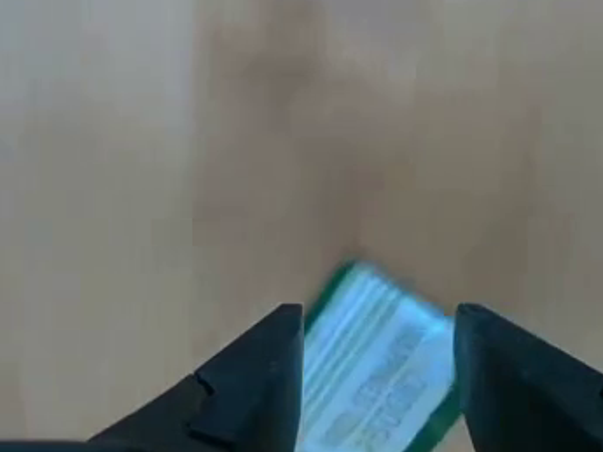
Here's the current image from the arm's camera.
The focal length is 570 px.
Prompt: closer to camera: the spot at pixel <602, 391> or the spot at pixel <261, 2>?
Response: the spot at pixel <602, 391>

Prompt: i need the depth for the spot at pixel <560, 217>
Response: about 11.2 centimetres

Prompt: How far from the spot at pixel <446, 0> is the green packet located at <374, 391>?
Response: about 8.2 centimetres

